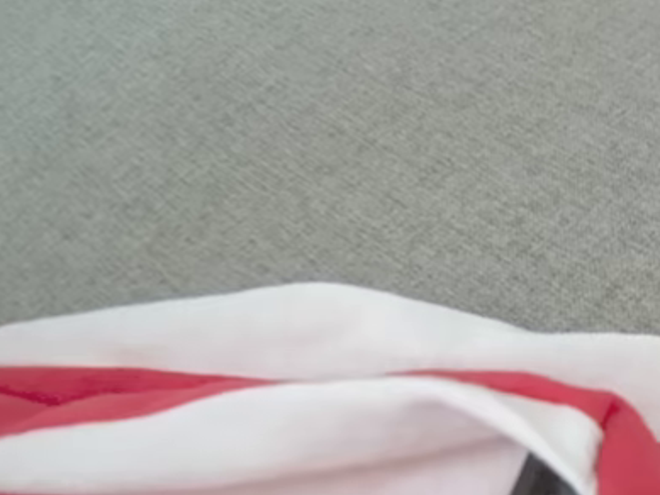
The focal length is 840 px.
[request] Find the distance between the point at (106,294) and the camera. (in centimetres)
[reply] About 20.3 cm.
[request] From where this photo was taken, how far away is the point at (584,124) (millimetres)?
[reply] About 177 mm.
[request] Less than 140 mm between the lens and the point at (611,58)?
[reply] Nope.
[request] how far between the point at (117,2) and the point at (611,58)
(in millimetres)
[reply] About 166 mm.
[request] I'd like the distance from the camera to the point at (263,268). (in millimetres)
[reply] About 186 mm.
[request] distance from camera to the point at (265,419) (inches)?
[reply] About 5.0 in.
